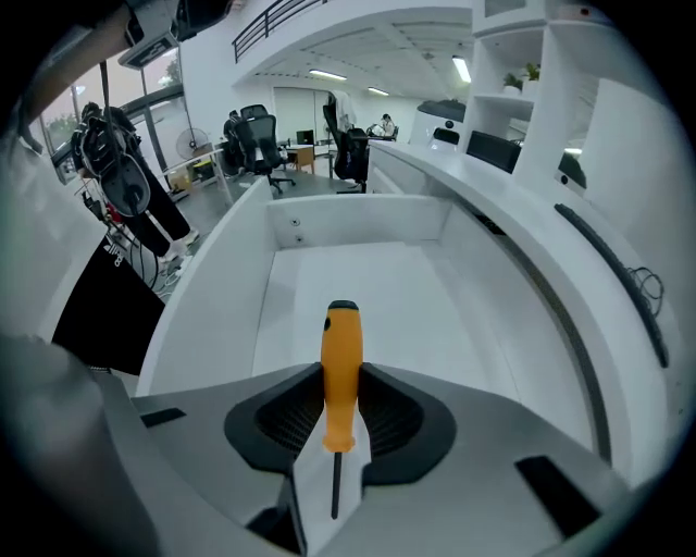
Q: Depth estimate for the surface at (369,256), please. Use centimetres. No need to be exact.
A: roughly 25cm
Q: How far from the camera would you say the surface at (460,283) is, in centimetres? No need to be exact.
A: roughly 22cm
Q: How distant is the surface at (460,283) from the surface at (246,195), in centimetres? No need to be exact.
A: roughly 31cm
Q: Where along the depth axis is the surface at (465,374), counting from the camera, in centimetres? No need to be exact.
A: roughly 14cm
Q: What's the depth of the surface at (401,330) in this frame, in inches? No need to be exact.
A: roughly 7in
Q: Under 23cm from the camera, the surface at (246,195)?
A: yes
